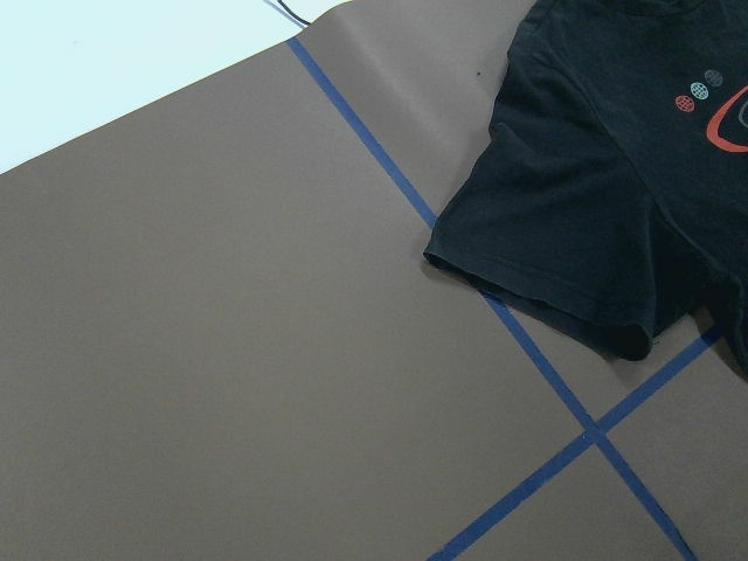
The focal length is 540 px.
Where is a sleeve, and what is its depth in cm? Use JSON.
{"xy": [554, 227], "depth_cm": 42.7}
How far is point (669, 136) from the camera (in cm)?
46.6
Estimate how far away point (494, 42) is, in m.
0.488
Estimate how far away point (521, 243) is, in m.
0.419
